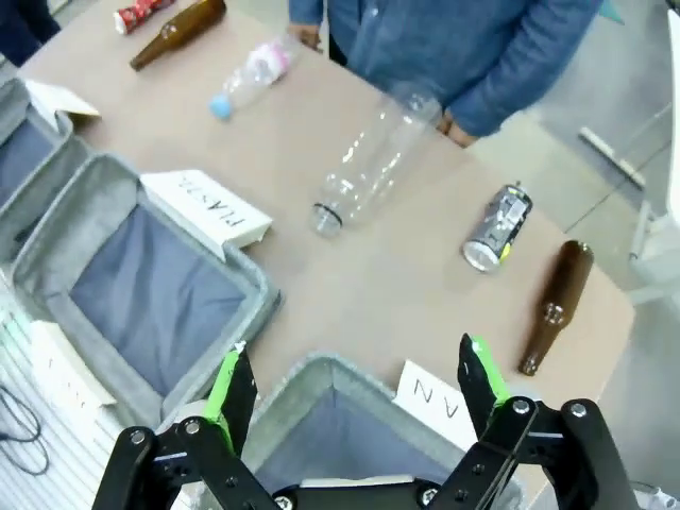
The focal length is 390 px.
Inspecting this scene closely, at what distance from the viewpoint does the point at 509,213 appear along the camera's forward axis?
1.467 feet

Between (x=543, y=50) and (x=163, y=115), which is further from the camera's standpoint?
(x=163, y=115)

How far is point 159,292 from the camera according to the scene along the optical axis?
15.38 inches

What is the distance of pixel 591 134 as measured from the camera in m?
1.466

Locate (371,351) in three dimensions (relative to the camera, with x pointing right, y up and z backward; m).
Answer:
(0.029, -0.098, -0.416)

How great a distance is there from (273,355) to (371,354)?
0.351ft

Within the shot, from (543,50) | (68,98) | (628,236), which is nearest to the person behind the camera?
(543,50)

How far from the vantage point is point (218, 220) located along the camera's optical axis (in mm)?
364

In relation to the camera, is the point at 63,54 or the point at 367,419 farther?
the point at 63,54

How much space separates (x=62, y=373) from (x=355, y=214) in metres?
0.377

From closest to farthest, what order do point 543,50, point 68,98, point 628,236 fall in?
1. point 543,50
2. point 68,98
3. point 628,236

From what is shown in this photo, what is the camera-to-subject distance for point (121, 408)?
328mm

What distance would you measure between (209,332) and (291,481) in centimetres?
18.9

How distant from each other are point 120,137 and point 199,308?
0.932 ft

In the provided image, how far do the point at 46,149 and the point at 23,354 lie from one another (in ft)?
1.002

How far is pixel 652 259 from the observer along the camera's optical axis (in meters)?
1.327

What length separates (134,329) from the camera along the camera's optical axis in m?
0.378

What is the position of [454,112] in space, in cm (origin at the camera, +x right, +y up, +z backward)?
(16.3, 22.4, -53.1)

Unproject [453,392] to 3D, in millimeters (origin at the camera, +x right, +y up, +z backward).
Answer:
(112, -135, -375)

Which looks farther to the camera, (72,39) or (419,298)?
(72,39)

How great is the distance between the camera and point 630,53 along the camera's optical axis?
3.320 feet

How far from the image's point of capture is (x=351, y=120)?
0.486 meters

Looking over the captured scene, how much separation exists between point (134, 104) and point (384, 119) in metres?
0.363
